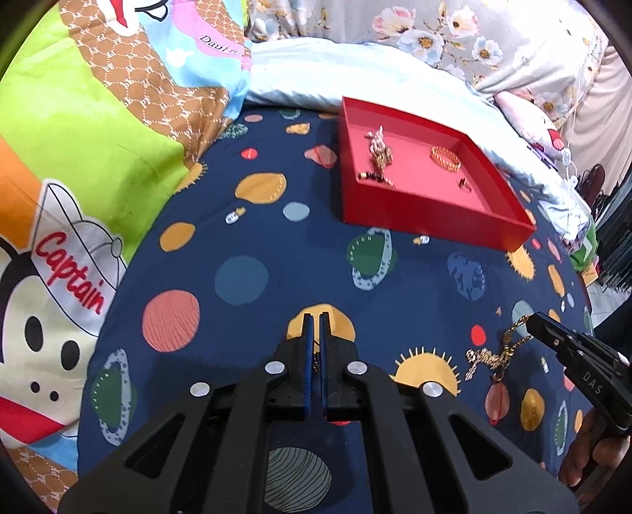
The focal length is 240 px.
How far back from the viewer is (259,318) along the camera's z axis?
0.529 feet

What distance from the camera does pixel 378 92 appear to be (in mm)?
407

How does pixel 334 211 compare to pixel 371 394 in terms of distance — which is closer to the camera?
pixel 371 394

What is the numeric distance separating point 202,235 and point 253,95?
0.292m

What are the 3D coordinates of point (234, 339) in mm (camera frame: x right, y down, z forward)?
(-55, 55, 149)

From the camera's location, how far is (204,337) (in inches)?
5.75

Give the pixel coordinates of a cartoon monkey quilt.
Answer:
(79, 166)

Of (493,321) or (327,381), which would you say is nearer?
(327,381)

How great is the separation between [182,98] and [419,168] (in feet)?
1.161

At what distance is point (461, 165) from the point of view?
0.355m

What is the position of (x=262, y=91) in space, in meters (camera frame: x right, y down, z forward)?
(-0.090, -0.278, 0.334)

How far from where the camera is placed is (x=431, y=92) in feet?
1.868

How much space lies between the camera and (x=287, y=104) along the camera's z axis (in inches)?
14.10

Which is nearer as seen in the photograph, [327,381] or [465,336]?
[327,381]

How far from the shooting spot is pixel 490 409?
13.6cm

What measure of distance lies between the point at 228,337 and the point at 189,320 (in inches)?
1.26

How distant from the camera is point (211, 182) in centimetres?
23.5

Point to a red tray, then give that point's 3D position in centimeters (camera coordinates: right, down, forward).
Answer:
(415,222), at (9.4, -3.3, 21.6)

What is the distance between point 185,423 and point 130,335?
13.1cm
